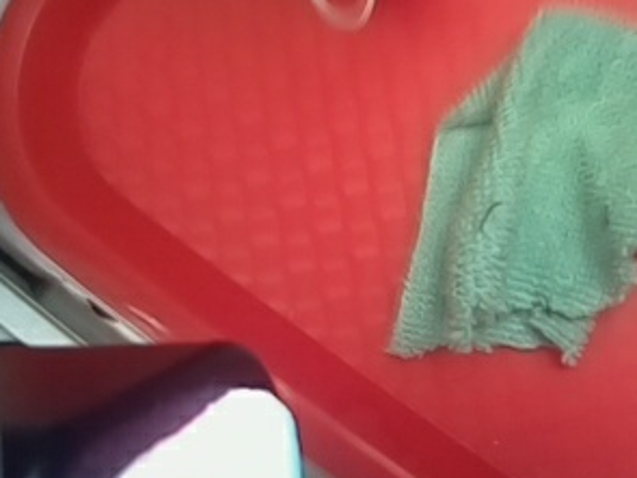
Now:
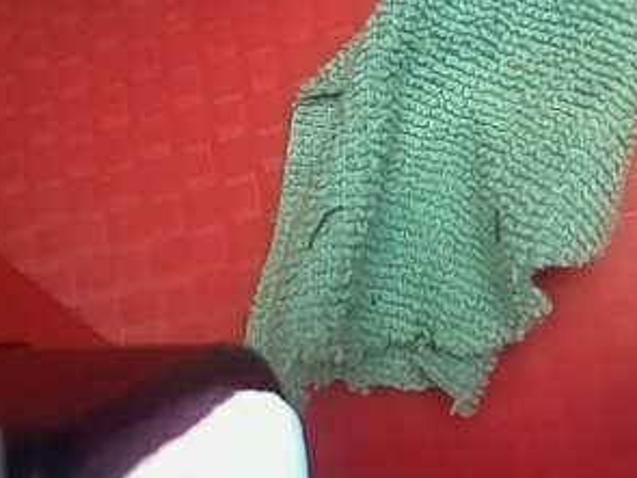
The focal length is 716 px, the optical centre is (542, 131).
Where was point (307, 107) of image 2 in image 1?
[445, 134]
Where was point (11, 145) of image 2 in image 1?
[197, 159]
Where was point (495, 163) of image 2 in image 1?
[598, 175]
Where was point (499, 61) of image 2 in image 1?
[601, 100]
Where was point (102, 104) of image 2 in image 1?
[275, 128]
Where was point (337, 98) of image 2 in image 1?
[475, 127]
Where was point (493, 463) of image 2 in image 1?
[587, 409]
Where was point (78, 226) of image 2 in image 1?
[255, 222]
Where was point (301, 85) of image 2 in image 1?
[440, 118]
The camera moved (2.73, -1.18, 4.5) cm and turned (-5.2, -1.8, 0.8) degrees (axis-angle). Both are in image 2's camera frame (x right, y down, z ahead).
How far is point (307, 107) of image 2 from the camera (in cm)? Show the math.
In image 1: (445, 134)
Lens distortion: small
Corrected for the turn = (445, 134) rotated by (5.2, 1.8, -0.8) degrees = (467, 70)
Parallax in x = 467 − 307 = 160 px
Pixels from centre = 467 − 542 = -75 px
Depth = (focal length × move right − pixels from centre × move ahead) / parallax = (716 × 2.73 − (-75) × 4.5) / 160 = (1954.68 − (-337.5)) / 160 = 2292.18 / 160 = 14.3 cm
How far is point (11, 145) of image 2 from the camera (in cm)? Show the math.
In image 1: (197, 159)
Lens distortion: too large to triangulate
Estimated depth ≈ 14.7 cm
